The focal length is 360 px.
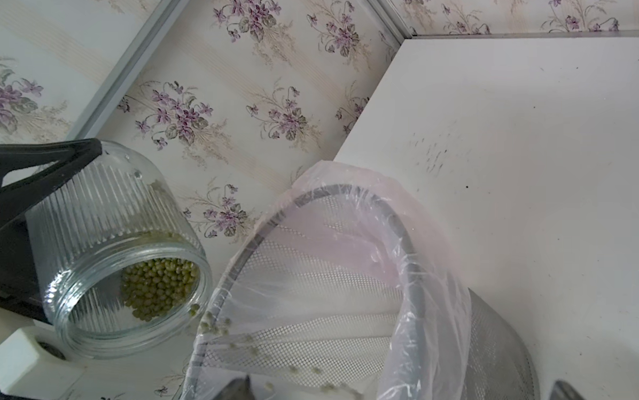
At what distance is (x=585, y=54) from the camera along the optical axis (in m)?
0.46

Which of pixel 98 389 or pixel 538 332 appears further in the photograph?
pixel 98 389

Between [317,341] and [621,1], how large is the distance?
23.06 inches

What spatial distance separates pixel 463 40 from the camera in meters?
0.67

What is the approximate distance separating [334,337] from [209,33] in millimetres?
553

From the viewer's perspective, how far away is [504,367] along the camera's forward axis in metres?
0.30

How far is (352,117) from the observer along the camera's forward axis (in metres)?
0.88

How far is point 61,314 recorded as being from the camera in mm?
224

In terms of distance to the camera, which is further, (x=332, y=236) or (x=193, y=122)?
(x=193, y=122)

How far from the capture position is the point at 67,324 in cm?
22.5

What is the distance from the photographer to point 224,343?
1.142 feet

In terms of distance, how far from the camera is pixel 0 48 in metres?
0.60

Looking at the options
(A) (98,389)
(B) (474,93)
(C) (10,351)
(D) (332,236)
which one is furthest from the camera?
(A) (98,389)

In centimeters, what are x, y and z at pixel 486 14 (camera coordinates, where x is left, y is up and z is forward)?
(-31.5, 32.7, 62.3)

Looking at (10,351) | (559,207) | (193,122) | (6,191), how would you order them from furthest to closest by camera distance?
1. (193,122)
2. (559,207)
3. (6,191)
4. (10,351)

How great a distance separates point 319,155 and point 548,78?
0.52m

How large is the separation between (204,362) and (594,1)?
0.65m

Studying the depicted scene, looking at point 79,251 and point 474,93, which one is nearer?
point 79,251

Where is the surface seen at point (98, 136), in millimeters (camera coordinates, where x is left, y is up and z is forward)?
(348, 97, 677)

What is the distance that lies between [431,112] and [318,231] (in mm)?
417

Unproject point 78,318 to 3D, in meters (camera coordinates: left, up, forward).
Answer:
(0.128, -0.061, 0.232)

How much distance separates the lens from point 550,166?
1.421ft

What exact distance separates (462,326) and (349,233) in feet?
0.47
